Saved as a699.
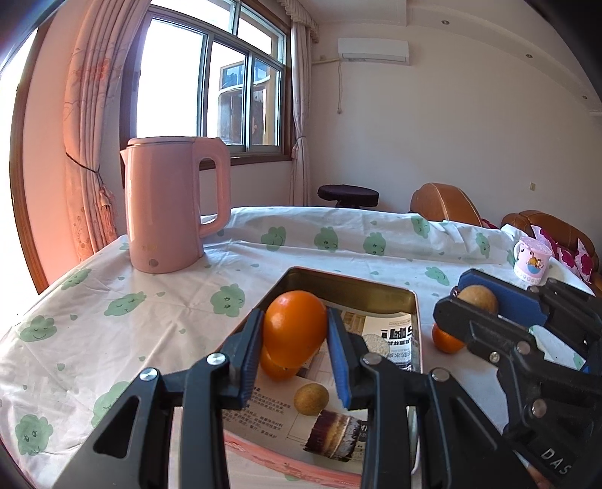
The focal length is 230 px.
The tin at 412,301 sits 220 mm from the camera.
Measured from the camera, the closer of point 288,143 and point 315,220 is point 315,220.
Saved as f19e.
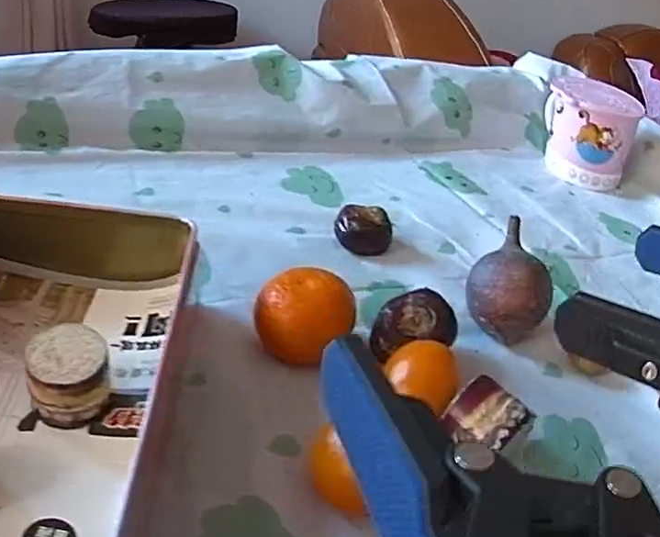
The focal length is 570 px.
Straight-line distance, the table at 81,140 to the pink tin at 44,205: 176 mm.
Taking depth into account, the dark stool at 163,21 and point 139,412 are 1949 mm apart.
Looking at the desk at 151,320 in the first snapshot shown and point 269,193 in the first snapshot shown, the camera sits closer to the desk at 151,320 in the first snapshot shown.
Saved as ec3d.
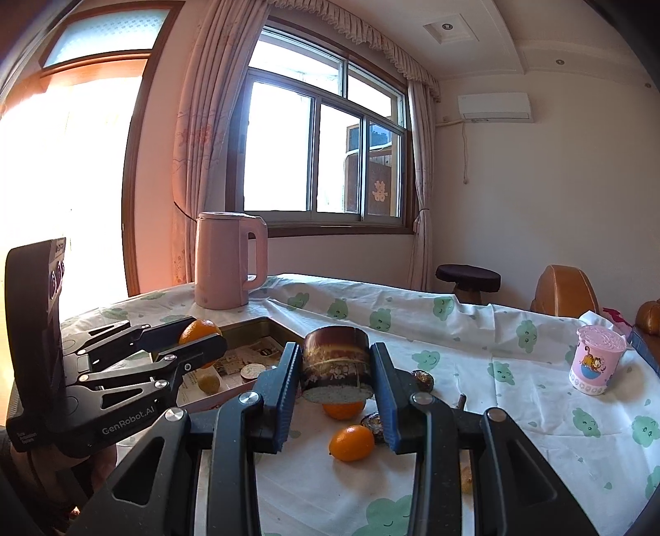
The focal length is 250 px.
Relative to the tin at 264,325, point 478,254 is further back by 1798 mm.
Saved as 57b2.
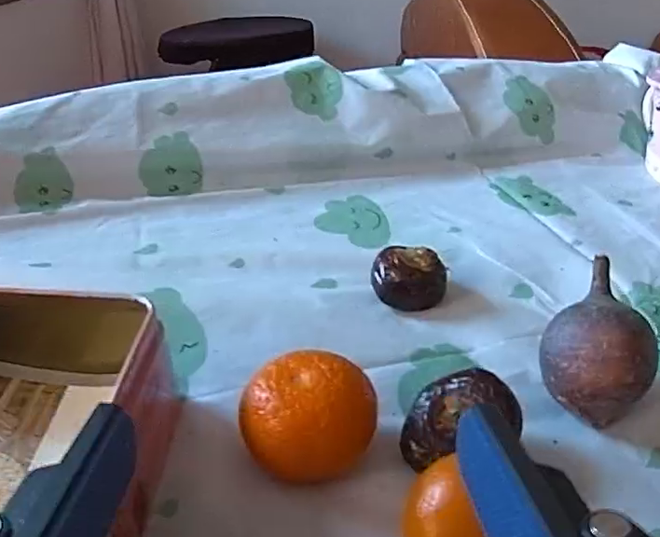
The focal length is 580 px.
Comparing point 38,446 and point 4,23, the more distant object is point 4,23.
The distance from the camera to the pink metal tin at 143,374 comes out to 173 mm.
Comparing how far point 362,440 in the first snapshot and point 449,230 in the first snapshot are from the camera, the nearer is point 362,440 in the first snapshot.
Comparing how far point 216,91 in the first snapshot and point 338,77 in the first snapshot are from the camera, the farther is point 338,77 in the first snapshot.
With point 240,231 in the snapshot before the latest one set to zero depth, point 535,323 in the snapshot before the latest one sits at -171 mm.
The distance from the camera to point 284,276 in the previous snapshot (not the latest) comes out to 631 mm.
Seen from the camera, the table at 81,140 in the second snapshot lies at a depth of 393 mm.
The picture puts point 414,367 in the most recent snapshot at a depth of 233 mm.
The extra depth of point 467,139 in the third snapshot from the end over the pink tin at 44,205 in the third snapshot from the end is 283 mm.
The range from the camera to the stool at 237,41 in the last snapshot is 1877 mm.
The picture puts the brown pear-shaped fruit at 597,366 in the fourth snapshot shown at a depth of 185 mm.
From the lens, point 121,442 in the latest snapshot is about 102 mm away.
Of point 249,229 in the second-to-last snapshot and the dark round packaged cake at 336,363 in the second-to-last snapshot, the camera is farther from point 249,229 in the second-to-last snapshot.
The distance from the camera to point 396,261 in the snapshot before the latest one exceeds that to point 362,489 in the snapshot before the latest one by 2132 mm.
